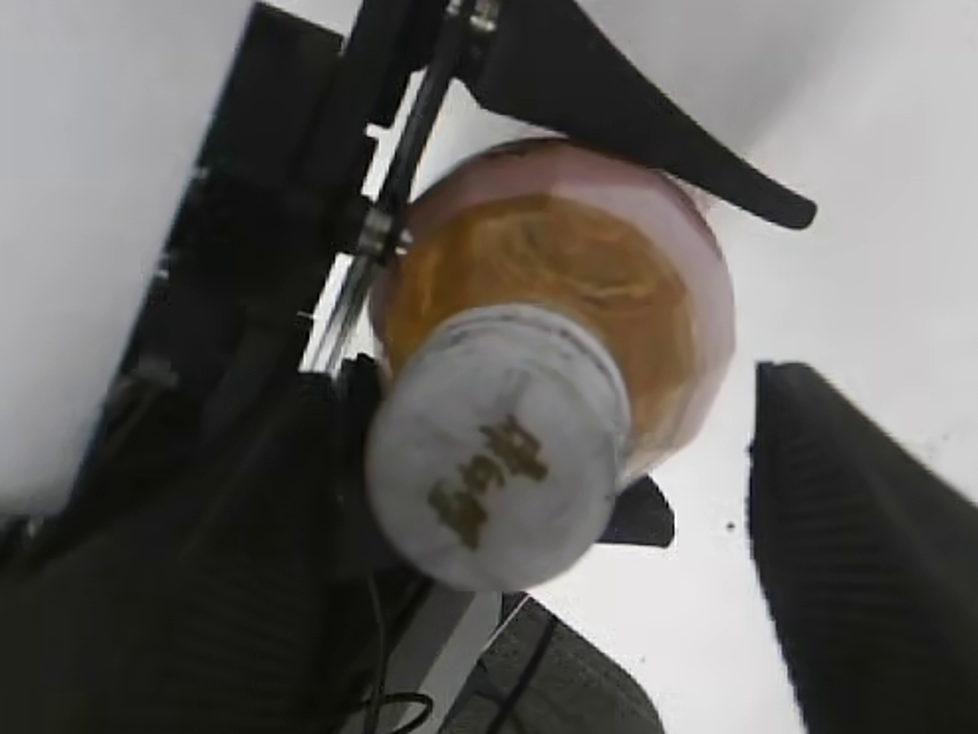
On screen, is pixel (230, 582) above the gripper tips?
No.
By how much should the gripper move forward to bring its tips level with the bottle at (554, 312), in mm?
14 millimeters from the fingertips.
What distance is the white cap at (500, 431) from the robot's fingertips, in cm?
The white cap at (500, 431) is 0.8 centimeters away.
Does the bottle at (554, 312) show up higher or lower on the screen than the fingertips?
In the picture, the bottle at (554, 312) appears higher than the fingertips.
